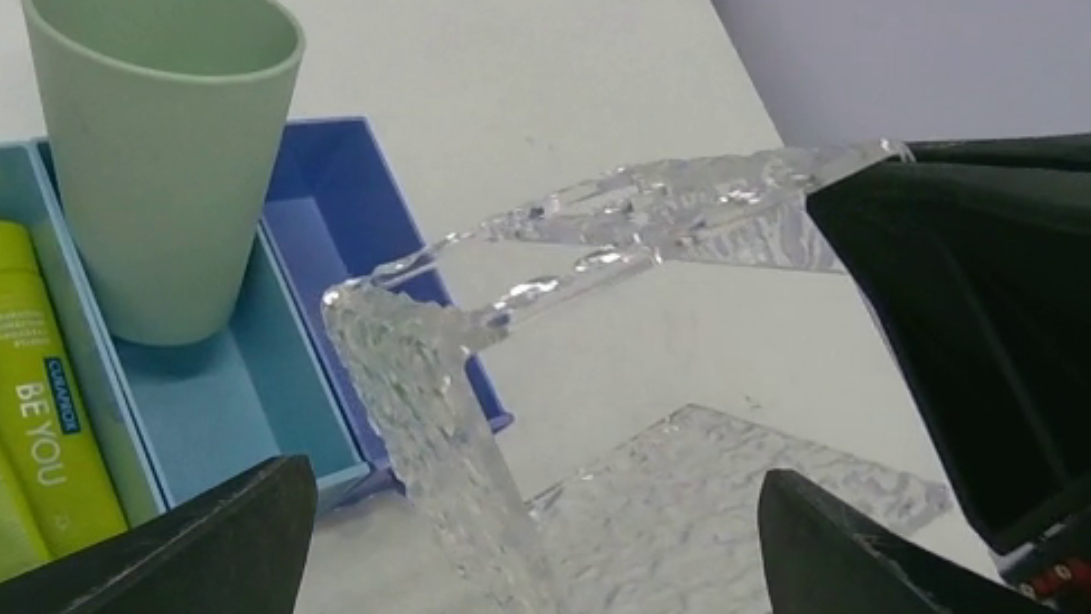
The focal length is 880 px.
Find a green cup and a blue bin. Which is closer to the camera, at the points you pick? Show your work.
Green cup: at (180, 193), depth ≈ 30.0 cm
Blue bin: at (334, 214), depth ≈ 45.8 cm
Compare the depths: 30.0 < 45.8
Closer to the camera: green cup
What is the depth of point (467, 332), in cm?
14.8
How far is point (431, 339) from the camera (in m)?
0.150
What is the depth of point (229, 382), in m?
0.406
